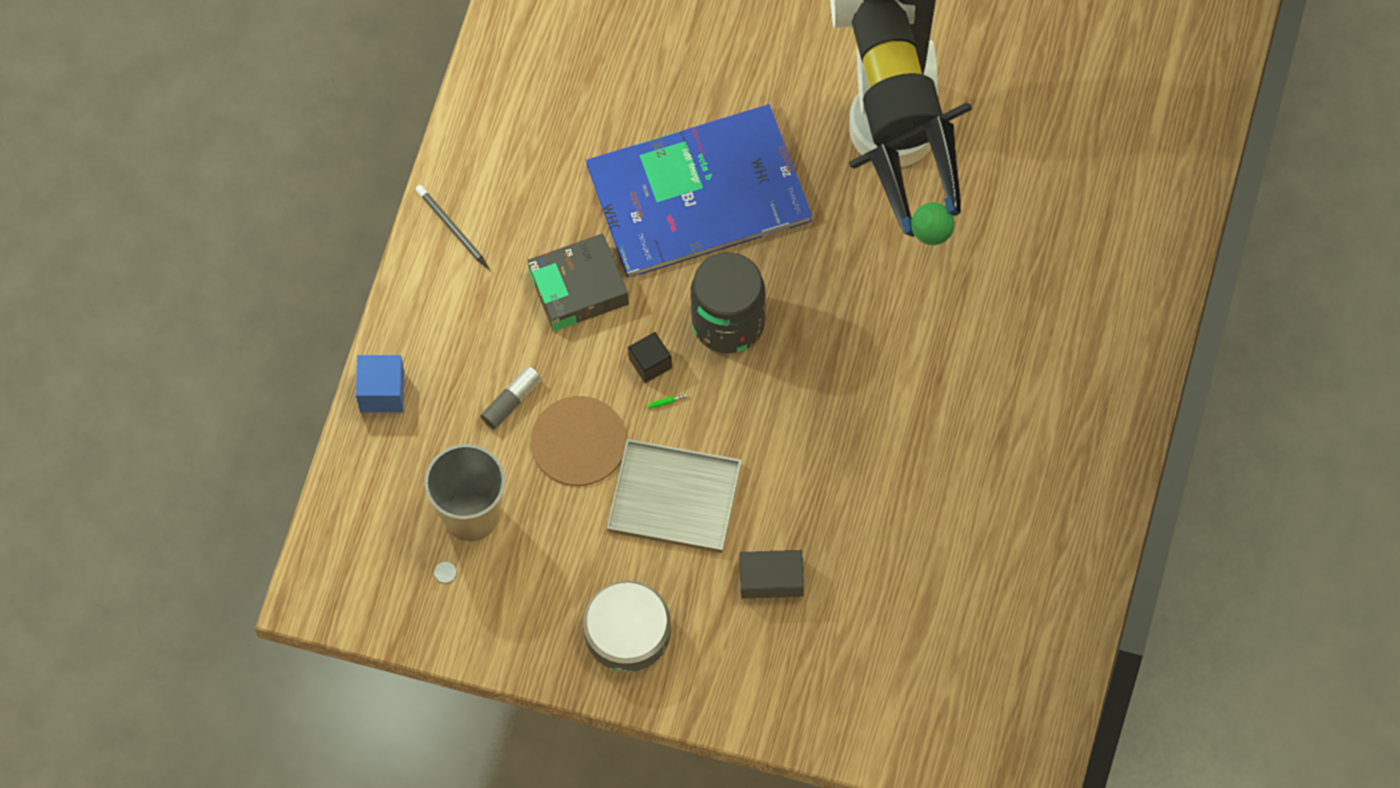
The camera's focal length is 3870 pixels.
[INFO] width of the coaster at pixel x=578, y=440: 0.09 meters
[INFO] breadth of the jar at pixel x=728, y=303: 0.07 meters
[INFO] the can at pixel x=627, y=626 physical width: 0.08 meters
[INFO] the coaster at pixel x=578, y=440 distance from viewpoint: 3.86 meters
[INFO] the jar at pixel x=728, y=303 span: 0.11 meters
